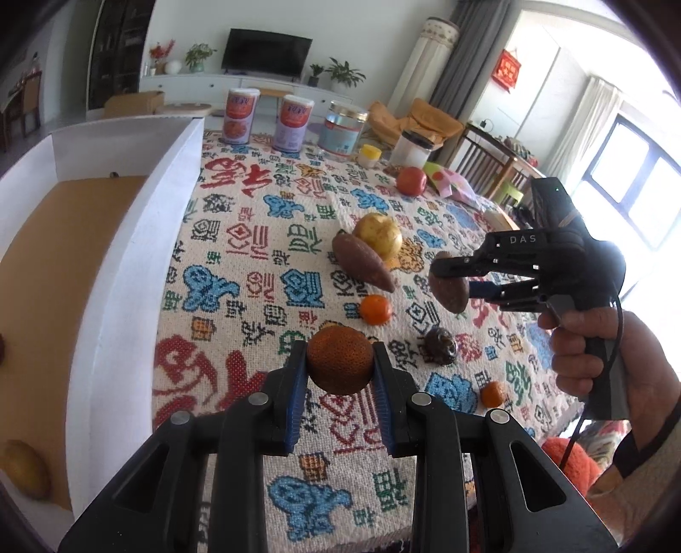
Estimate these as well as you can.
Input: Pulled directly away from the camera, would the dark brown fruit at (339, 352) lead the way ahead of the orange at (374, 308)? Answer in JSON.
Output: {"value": "no"}
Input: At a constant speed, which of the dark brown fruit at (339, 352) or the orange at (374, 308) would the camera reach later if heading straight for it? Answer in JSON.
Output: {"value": "the orange"}
